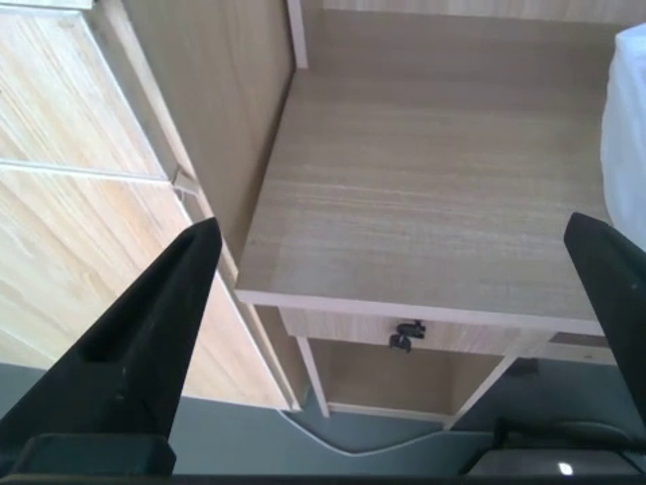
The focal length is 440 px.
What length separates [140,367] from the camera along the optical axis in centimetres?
8.8

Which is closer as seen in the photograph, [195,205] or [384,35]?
[195,205]

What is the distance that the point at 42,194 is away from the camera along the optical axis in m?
0.377

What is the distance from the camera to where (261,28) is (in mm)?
454

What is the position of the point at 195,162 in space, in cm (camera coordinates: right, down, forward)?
(-9.7, -6.1, 34.7)

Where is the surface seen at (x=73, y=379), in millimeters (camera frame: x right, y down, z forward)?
(-44, 24, 80)

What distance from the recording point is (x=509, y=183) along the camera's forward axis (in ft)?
1.489

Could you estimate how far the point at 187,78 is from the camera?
323mm

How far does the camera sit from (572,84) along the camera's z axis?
53.8cm

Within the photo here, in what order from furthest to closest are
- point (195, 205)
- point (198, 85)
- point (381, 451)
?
point (381, 451) → point (195, 205) → point (198, 85)

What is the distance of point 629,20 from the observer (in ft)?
1.962

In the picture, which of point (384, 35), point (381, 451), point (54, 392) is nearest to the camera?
point (54, 392)

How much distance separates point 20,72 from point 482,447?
102.2cm

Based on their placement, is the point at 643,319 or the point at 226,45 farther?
the point at 226,45

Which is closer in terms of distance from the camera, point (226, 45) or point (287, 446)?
point (226, 45)

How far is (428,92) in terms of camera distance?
539 millimetres

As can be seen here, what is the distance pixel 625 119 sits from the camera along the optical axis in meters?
0.386

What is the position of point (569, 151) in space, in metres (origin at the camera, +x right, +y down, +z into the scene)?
(0.274, -0.100, 0.477)

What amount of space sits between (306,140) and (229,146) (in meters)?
0.112

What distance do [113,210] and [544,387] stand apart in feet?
3.262

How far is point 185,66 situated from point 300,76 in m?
0.268

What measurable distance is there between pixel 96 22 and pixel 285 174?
252 millimetres

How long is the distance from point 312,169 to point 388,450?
722mm
